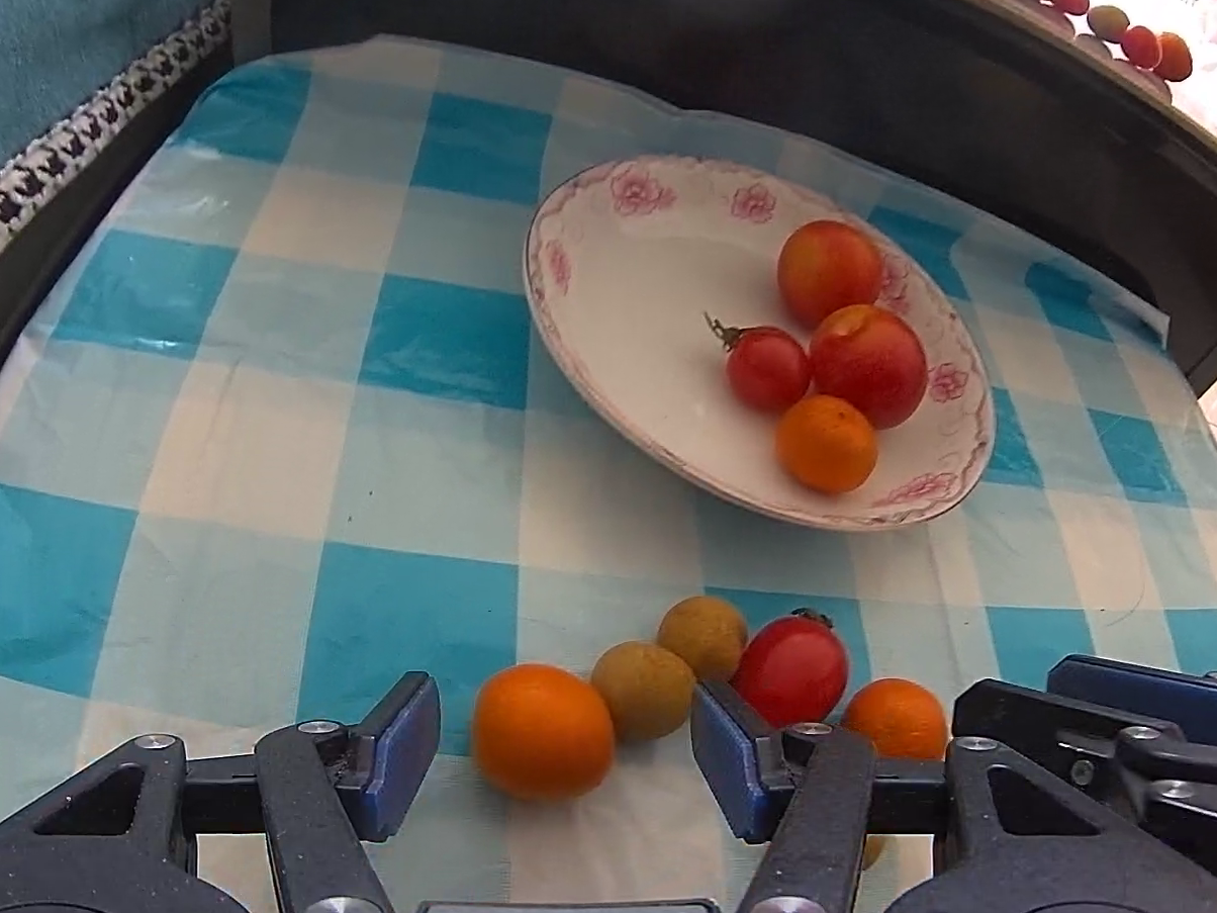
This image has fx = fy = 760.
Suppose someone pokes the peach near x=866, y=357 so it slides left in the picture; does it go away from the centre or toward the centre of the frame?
toward the centre
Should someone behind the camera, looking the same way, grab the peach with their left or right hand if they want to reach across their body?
left
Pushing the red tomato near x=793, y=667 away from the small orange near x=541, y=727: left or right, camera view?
right
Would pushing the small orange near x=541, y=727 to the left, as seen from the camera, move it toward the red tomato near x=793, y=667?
no
